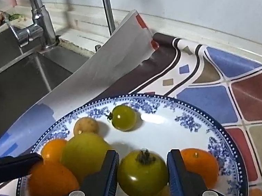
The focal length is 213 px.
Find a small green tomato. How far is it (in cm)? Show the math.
Location: (124, 117)
Edge pixels: (112, 110), (134, 126)
Apparent size = sqrt((134 - 112)**2 + (126 - 110)**2) = 27 px
Actual size ~ 2.8 cm
Depth = focal length * actual size / apparent size = 213 * 2.8 / 27 = 22.1 cm
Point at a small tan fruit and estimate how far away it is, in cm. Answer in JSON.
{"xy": [86, 126], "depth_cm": 20.8}
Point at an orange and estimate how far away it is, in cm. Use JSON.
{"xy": [200, 166], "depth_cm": 15.0}
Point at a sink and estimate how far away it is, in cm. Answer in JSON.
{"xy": [2, 86], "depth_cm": 38.0}
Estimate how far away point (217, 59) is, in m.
0.256
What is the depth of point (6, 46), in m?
0.552
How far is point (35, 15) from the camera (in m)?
0.413
